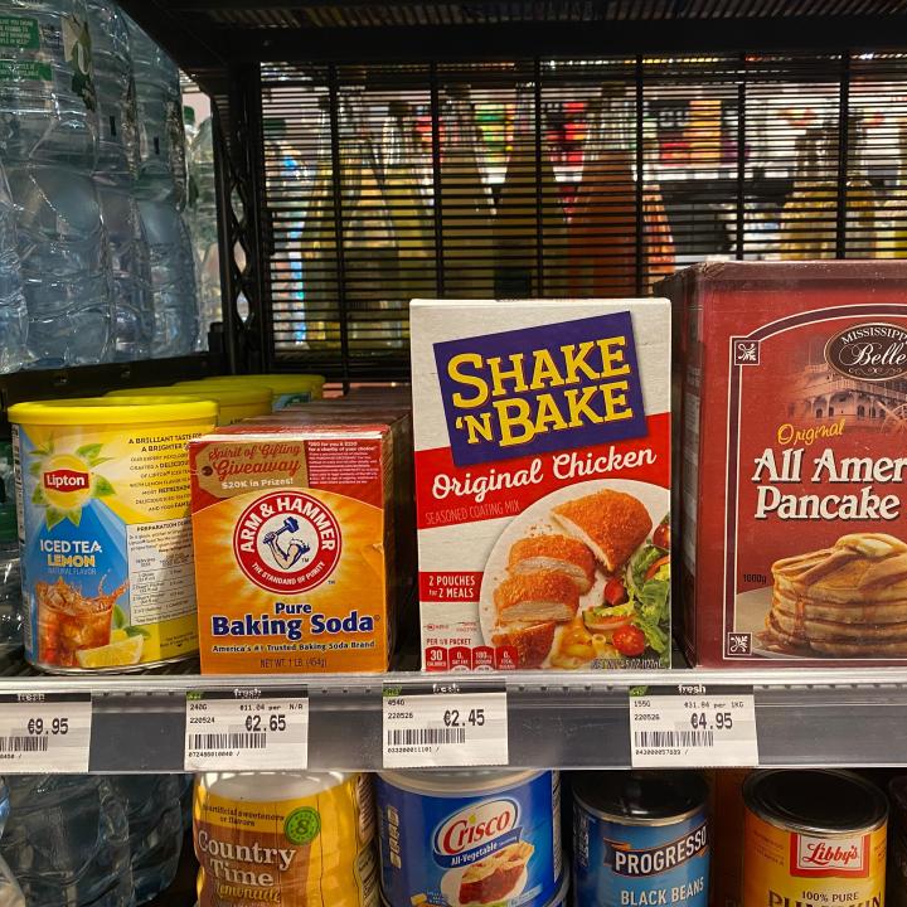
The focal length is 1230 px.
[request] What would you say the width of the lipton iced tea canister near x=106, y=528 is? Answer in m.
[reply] Roughly 0.084 m
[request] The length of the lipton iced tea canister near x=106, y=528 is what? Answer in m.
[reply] Roughly 0.136 m
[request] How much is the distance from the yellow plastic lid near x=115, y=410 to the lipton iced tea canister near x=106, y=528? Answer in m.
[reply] Roughly 0.059 m
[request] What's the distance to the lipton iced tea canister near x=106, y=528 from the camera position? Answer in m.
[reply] Roughly 0.608 m
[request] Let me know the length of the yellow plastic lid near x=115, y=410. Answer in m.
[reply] Roughly 0.104 m
